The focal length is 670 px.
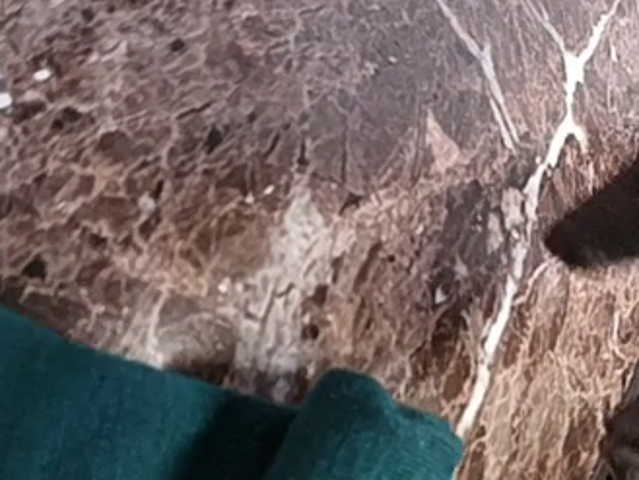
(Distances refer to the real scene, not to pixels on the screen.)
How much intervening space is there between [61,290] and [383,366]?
70 mm

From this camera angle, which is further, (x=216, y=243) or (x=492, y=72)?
(x=492, y=72)

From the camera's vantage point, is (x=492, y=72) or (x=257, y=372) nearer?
(x=257, y=372)

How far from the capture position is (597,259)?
9.6 cm

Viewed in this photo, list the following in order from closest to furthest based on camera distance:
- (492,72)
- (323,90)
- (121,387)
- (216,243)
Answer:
1. (121,387)
2. (216,243)
3. (323,90)
4. (492,72)

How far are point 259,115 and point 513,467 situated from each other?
11.5 cm

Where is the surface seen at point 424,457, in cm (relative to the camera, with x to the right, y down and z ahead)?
(1.6, 3.2, 9.5)

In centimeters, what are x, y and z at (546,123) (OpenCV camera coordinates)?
(7.3, -3.9, 20.5)

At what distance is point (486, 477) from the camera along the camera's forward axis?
0.16m

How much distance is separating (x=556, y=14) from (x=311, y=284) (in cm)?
16.7

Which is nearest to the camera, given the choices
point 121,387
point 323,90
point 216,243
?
point 121,387

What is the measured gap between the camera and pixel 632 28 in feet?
0.99

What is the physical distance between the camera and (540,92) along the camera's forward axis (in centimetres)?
20.6

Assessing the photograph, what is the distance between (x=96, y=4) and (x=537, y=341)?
0.475 ft

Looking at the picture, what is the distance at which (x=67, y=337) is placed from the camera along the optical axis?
82mm

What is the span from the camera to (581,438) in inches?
7.90

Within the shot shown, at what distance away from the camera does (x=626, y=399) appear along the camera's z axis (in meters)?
0.23

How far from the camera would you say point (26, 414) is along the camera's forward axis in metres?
0.07

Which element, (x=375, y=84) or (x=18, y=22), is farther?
(x=375, y=84)

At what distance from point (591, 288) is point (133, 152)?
0.556 feet

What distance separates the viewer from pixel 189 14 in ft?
0.37

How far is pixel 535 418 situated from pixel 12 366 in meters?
0.15

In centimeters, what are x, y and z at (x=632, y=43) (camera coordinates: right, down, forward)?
(15.3, -9.9, 29.6)
